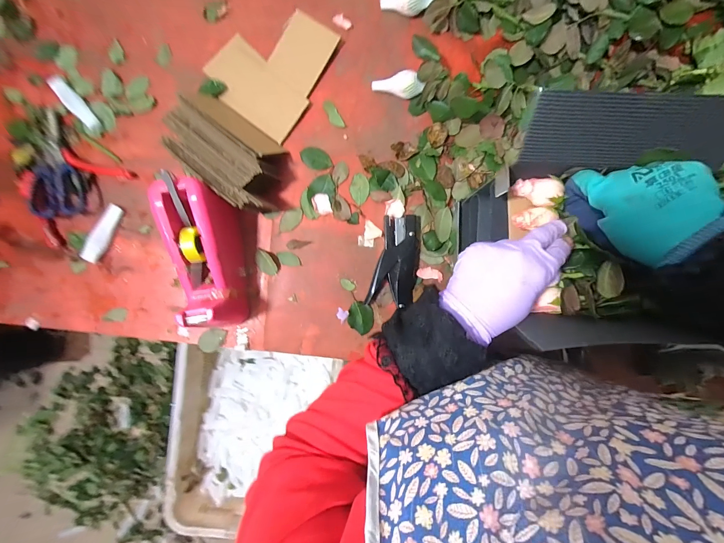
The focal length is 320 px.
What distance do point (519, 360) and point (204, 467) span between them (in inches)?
43.60

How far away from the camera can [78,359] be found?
4.389 ft

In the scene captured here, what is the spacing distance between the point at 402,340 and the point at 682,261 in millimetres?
241

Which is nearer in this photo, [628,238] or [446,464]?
[446,464]

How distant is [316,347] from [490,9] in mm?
583

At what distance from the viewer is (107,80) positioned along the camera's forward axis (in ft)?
1.559

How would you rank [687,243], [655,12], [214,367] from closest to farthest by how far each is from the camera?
[687,243] → [655,12] → [214,367]

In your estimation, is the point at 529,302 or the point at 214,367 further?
the point at 214,367

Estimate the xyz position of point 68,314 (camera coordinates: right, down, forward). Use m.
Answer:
(-0.438, 0.064, 0.471)

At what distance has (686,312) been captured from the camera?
26.9 centimetres

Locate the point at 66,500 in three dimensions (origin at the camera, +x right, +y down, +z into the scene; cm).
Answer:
(-113.5, 87.8, 121.3)

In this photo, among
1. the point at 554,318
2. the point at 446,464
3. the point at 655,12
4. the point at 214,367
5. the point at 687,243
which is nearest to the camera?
the point at 446,464

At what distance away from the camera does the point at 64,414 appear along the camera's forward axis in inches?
49.15

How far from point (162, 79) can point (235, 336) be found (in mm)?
413

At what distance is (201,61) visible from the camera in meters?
0.486

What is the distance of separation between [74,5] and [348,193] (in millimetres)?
488

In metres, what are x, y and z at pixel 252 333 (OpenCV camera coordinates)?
(-0.173, 0.097, 0.500)

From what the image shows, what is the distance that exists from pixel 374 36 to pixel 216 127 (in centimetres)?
28.6

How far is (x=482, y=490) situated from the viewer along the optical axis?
17.5 centimetres

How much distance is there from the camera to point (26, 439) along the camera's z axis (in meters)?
1.173

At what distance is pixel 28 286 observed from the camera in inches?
18.34

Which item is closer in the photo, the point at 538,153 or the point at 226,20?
the point at 538,153

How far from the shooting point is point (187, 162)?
0.412 metres
